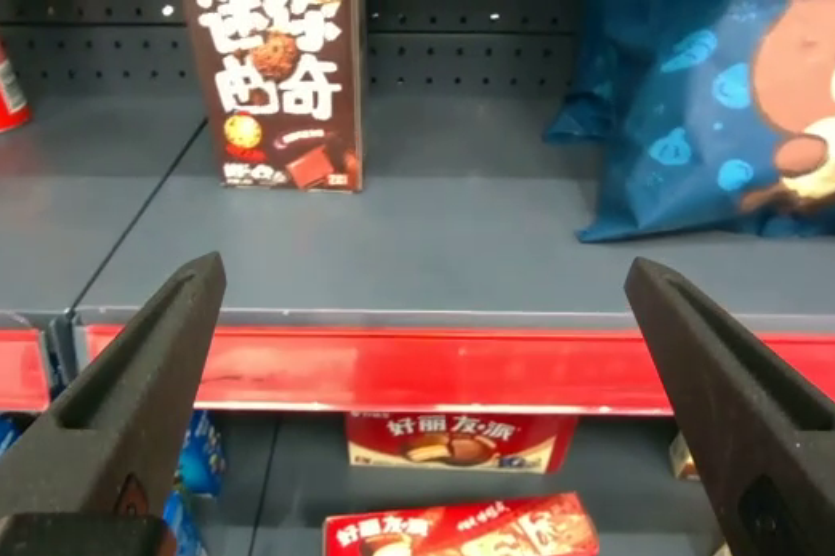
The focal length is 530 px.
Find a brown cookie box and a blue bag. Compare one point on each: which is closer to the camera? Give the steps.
Brown cookie box: at (282, 88), depth ≈ 30.5 cm
Blue bag: at (749, 119), depth ≈ 24.9 cm
Comparison: 24.9 < 30.5
Closer: blue bag
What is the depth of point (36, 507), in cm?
6.3
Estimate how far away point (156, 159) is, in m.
0.374
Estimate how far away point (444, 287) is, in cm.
26.2
